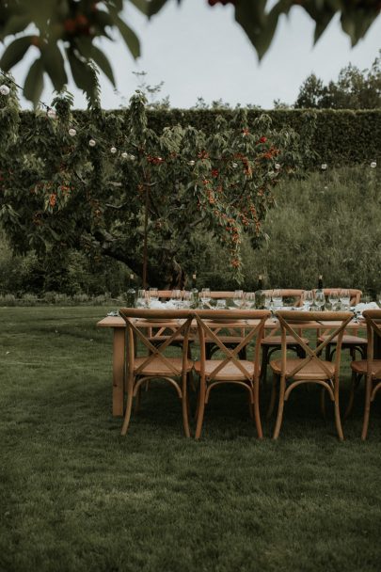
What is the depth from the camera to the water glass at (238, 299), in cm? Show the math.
Opposite edges: (238, 289), (238, 308)
True span parallel to the image plane ≈ 16.6 cm
Span in the image = 308 − 289 = 19 px
Focal length ≈ 620 px
Depth = focal length × true span / span in the image = 620 × 16.6 / 19 = 541.7 cm
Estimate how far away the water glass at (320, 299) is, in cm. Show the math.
Opposite edges: (319, 289), (319, 310)
True span parallel to the image plane ≈ 18.6 cm
Span in the image = 310 − 289 = 21 px
Depth = focal length × true span / span in the image = 620 × 18.6 / 21 = 549.1 cm
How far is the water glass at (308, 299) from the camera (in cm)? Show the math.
Opposite edges: (310, 290), (306, 310)
True span parallel to the image plane ≈ 19.7 cm
Span in the image = √((310 − 306)² + (310 − 290)²) = 20 px
Depth = focal length × true span / span in the image = 620 × 19.7 / 20 = 610.7 cm
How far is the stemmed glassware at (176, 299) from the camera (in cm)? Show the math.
Opposite edges: (177, 289), (175, 308)
True span parallel to the image plane ≈ 21.5 cm
Span in the image = √((177 − 175)² + (308 − 289)²) = 19 px
Depth = focal length × true span / span in the image = 620 × 21.5 / 19 = 701.6 cm
